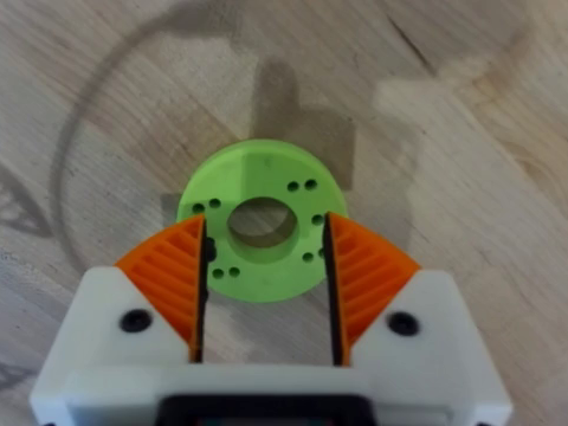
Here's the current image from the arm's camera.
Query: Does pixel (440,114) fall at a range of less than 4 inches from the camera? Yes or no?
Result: No
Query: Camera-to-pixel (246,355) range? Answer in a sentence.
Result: I'd say 10.8 inches.
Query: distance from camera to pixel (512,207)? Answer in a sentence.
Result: I'd say 9.7 inches.
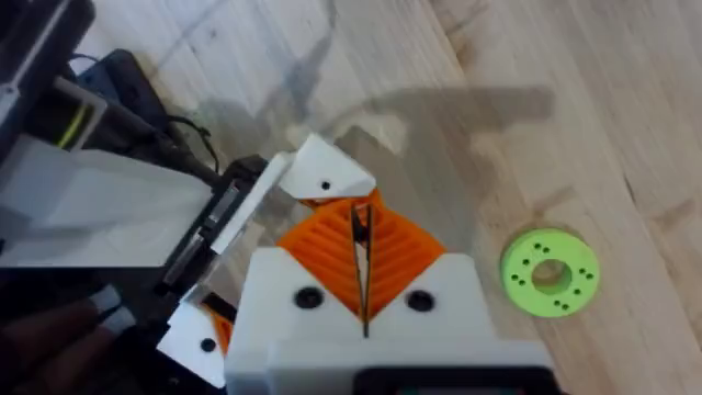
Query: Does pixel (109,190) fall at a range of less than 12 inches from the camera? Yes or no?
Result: Yes
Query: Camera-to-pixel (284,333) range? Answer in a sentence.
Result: I'd say 4.8 inches.
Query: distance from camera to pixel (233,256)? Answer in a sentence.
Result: I'd say 17.8 inches.
